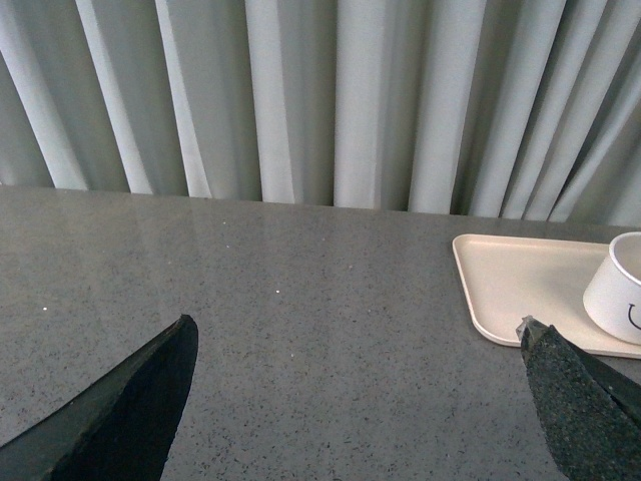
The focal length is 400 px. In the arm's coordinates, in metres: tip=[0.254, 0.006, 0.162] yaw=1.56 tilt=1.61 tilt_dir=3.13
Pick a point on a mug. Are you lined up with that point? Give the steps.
Mug: at (613, 293)
Spot straight below the gripper: below the image
Error right in the image ≈ 0.296 m
Error up in the image ≈ 0.252 m
Image right, in the arm's axes = (cos(yaw), sin(yaw)) = (cos(1.56), sin(1.56)) = (0.011, 1.000)
Image up, in the arm's axes = (-sin(yaw), cos(yaw)) = (-1.000, 0.011)
Move = error right * image right + error up * image up = 0.296 * (0.011, 1.000) + 0.252 * (-1.000, 0.011) = (-0.249, 0.299) m
Target = tip + move = (0.254, 0.006) + (-0.249, 0.299) = (0.005, 0.305) m
Distance to move = sqrt((-0.249)^2 + 0.299^2) = 0.389 m
Lined up (within 0.02 m)? 0.389 >= 0.02, so no
